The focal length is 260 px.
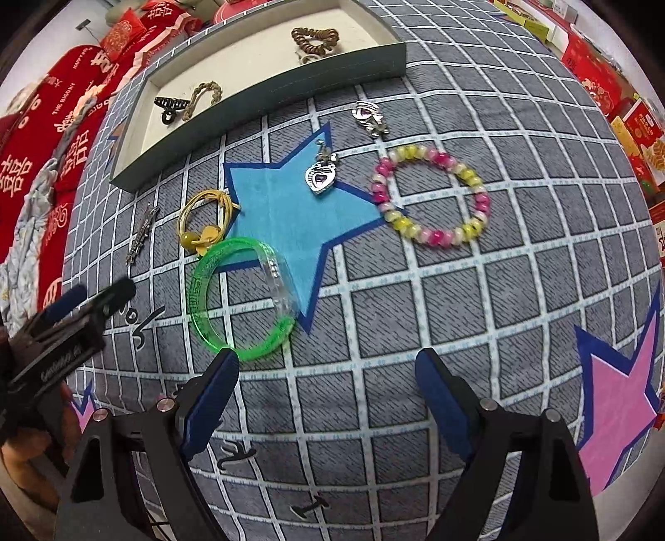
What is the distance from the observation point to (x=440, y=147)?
135 mm

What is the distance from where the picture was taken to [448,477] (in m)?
0.110

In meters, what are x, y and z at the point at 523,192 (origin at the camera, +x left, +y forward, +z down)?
(-0.127, 0.119, -0.059)

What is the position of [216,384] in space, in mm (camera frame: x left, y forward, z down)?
(43, 89, 39)

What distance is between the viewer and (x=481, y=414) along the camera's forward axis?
0.212 feet

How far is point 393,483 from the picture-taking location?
118mm

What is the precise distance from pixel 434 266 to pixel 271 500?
194 millimetres

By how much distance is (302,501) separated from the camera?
129mm

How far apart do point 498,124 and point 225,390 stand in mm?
235

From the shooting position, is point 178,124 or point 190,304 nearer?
point 190,304

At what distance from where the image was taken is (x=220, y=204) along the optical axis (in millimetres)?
164

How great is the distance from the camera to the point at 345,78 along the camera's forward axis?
146 mm

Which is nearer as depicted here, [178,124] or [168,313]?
[168,313]

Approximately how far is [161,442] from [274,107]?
21.6 cm

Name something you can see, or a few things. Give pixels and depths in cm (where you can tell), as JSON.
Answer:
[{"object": "silver charm", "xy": [369, 117], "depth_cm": 14.5}, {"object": "yellow hair tie", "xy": [204, 220]}, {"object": "pink-yellow bead bracelet", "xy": [432, 195]}, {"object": "green bangle", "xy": [239, 298]}, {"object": "heart pendant", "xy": [321, 177], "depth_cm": 14.7}, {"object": "shallow green-walled tray", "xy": [266, 97], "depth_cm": 15.0}]

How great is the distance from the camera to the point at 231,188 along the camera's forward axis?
16.7cm

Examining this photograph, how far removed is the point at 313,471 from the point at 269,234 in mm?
154

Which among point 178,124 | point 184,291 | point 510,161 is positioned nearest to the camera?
point 510,161
